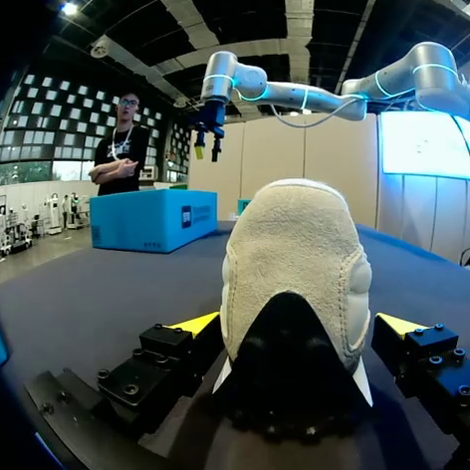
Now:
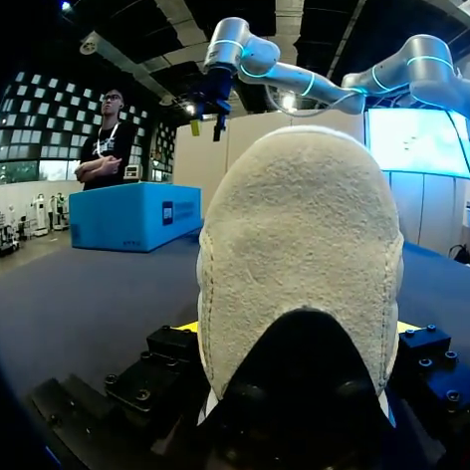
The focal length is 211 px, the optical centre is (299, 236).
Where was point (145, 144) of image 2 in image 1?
[160, 146]
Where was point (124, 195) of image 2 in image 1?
[146, 200]
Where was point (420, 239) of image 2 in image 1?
[433, 242]
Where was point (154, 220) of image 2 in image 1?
[174, 223]
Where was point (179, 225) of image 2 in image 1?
[197, 228]
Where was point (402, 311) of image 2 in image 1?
[399, 311]
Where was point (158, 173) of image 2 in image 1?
[173, 174]
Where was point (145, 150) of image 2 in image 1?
[160, 151]
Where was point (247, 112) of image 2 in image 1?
[261, 113]
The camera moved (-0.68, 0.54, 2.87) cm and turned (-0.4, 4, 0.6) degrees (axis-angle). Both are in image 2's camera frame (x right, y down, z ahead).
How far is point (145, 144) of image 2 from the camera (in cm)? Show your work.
In image 1: (160, 146)
Lens distortion: too large to triangulate
Estimated depth ≈ 420.7 cm
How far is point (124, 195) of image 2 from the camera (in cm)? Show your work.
In image 1: (146, 200)
Lens distortion: too large to triangulate
Estimated depth ≈ 30.9 cm
